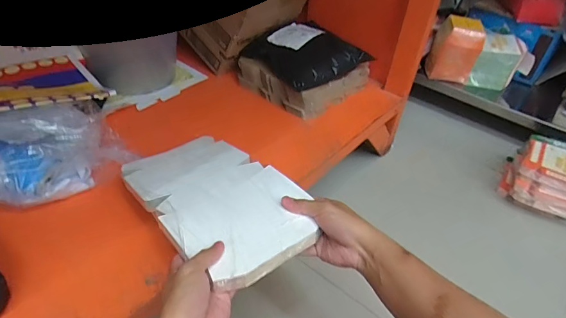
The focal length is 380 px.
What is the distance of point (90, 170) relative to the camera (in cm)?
64.8

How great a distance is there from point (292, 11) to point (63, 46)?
0.525 m

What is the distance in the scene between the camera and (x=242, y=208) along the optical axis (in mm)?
504

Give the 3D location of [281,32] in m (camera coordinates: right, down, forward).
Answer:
(-0.004, -0.300, 0.896)

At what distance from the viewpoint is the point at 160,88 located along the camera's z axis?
899 millimetres

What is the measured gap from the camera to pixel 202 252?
1.386 ft

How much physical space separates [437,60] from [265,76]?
0.586 metres

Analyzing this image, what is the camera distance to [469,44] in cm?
105.6

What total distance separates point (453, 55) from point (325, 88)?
49.9cm

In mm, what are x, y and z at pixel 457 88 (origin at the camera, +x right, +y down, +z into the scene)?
(522, -210, 1132)

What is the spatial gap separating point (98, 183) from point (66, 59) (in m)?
0.326

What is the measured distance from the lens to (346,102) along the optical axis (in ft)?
2.851

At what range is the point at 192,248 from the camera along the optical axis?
448mm

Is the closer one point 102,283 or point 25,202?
point 102,283

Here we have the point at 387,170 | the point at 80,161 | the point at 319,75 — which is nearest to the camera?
the point at 80,161

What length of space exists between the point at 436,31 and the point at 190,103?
2.722 ft

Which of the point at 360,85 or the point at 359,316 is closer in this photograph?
the point at 359,316

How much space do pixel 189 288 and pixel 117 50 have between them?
2.219 feet

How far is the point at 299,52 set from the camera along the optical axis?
32.87 inches

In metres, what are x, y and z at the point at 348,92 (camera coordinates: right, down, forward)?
(0.157, -0.160, 0.903)

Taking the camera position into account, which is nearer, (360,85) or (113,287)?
(113,287)

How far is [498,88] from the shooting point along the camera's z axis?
3.739 feet

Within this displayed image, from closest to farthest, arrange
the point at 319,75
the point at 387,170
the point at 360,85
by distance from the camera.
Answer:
the point at 319,75
the point at 360,85
the point at 387,170
